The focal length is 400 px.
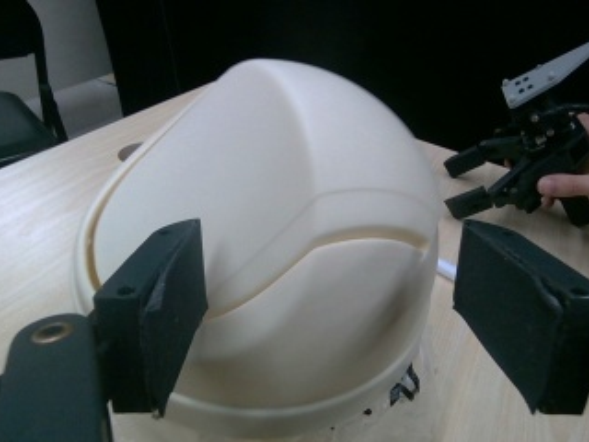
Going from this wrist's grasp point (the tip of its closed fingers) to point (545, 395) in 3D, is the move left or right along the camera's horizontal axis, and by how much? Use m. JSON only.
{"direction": "right", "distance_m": 0.035}

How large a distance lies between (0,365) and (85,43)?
1.663 meters

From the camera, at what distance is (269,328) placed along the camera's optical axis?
0.101 metres

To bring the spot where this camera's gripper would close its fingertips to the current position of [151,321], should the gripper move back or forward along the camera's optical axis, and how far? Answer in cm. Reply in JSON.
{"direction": "back", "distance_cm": 4.6}

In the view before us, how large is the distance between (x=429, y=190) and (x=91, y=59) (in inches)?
72.32

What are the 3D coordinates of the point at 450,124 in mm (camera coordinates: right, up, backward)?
(455, 283, -1171)

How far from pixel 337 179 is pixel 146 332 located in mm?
61

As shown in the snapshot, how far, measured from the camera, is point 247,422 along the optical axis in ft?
0.360

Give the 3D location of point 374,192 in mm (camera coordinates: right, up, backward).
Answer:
(21, 8, -108)

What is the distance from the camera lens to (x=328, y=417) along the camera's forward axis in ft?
0.383

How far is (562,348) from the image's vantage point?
0.067 meters

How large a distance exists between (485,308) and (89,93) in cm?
194.9

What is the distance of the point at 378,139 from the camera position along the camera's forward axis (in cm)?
11.9

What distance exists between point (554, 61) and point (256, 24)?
1.145 meters

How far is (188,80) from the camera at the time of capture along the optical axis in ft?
5.247

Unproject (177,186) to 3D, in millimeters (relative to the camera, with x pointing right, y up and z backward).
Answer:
(-39, 11, -133)

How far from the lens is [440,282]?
34.2 cm

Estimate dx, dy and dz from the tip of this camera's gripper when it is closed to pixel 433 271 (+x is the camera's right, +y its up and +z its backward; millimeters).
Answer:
(37, -9, -17)

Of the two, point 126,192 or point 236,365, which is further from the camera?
point 126,192

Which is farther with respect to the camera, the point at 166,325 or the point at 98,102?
the point at 98,102

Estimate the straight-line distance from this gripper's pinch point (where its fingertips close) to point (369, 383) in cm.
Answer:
4.5

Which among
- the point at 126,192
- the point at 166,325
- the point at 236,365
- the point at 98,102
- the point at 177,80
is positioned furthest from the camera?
the point at 98,102

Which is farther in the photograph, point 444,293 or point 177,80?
point 177,80

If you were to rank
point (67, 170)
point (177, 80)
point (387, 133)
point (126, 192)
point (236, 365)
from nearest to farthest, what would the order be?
point (236, 365)
point (387, 133)
point (126, 192)
point (67, 170)
point (177, 80)

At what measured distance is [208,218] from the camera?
0.396 feet

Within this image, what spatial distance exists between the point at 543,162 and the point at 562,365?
34.8cm

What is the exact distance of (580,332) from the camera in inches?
2.58
